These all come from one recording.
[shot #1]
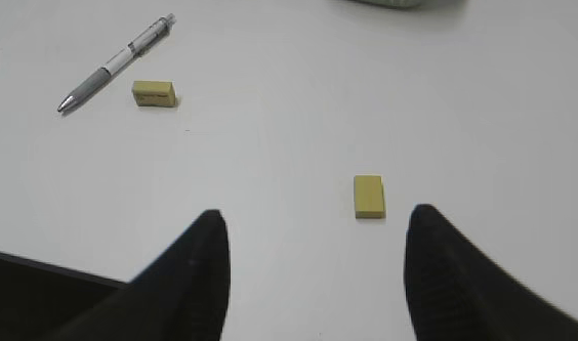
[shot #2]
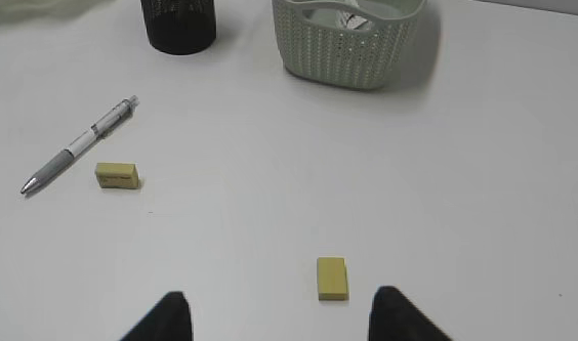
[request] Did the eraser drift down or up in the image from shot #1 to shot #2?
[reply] Down.
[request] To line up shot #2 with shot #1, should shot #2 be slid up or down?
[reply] Up.
